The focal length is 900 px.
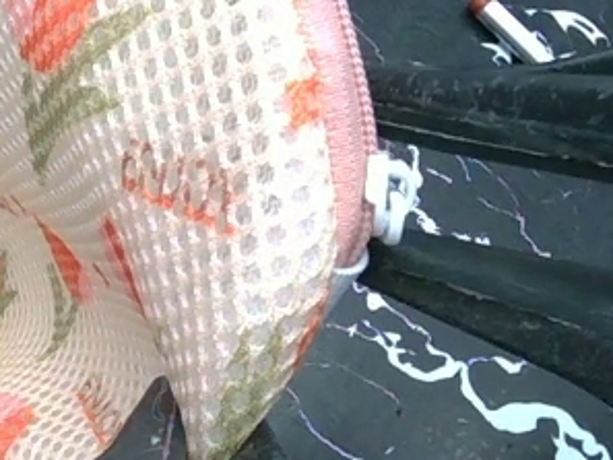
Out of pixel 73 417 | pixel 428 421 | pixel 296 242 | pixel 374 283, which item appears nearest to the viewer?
pixel 296 242

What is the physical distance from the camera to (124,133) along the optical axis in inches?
4.34

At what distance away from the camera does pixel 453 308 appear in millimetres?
114

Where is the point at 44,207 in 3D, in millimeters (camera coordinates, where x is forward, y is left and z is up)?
(133, 40, 3)

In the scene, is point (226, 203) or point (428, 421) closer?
point (226, 203)

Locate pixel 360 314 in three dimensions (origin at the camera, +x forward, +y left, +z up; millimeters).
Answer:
(346, -20, -33)

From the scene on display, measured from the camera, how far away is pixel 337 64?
0.339ft

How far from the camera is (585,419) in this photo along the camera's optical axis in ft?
1.156

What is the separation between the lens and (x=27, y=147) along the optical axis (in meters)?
0.126

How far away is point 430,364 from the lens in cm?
34.6

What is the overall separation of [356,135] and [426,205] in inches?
10.60

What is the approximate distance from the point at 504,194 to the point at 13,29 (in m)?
0.288

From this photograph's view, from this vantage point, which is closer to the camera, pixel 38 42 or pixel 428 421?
pixel 38 42

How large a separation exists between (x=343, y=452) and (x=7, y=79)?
0.764 feet

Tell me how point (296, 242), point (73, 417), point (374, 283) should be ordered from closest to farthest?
point (296, 242)
point (374, 283)
point (73, 417)

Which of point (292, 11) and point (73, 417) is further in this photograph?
point (73, 417)

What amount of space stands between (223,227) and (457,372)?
0.260 m

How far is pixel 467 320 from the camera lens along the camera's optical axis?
4.48 inches

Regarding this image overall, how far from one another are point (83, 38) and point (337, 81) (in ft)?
0.111

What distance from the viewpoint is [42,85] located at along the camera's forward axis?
119mm

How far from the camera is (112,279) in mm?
129

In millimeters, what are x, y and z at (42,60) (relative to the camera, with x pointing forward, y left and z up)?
(118, 35, 23)

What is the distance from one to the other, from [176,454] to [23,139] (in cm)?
5.1
